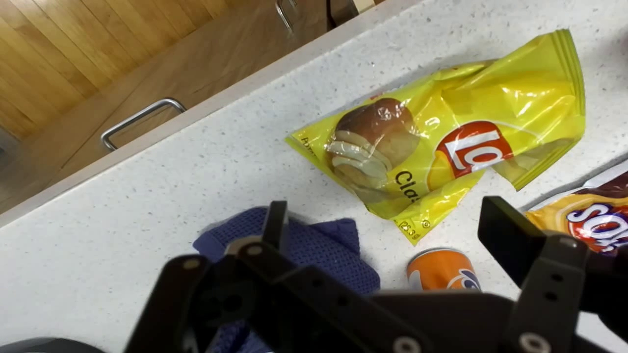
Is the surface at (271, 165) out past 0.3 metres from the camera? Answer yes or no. No
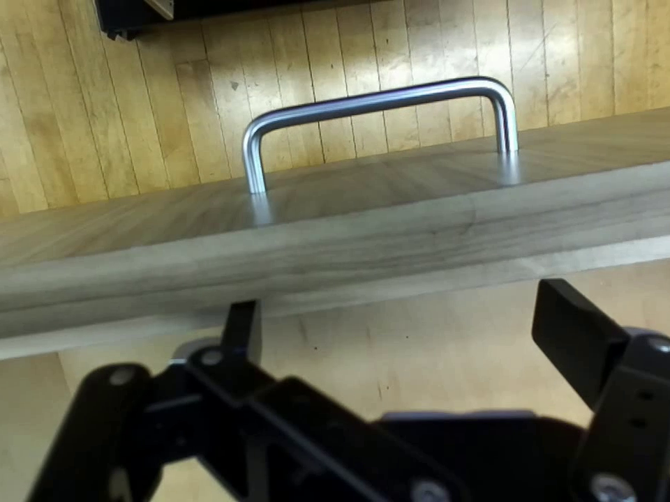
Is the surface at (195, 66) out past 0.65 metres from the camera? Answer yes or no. Yes
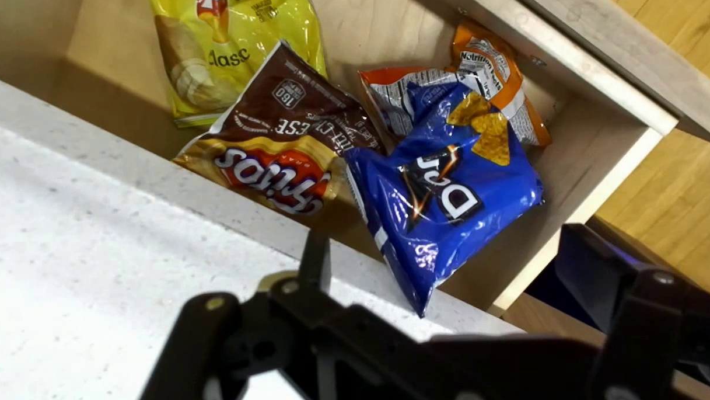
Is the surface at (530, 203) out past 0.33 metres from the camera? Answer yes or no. No
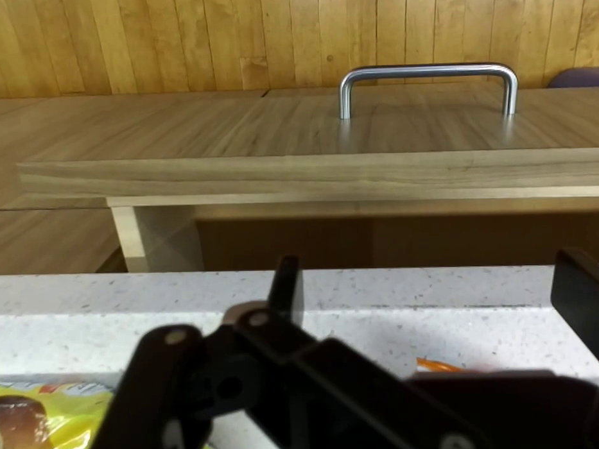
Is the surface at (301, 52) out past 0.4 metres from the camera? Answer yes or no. Yes
